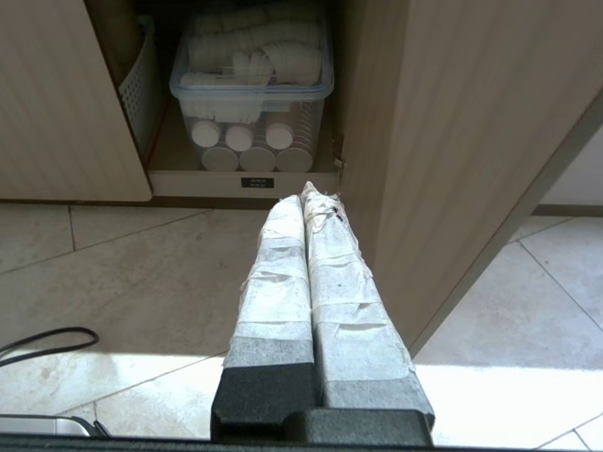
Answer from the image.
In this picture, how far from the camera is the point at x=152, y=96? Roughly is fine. roughly 92cm
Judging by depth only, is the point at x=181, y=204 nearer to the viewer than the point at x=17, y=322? no
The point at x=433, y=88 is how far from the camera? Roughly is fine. roughly 38cm
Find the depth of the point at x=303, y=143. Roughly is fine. roughly 82cm
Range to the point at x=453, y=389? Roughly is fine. roughly 71cm
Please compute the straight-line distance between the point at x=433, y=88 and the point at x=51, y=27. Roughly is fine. roughly 54cm
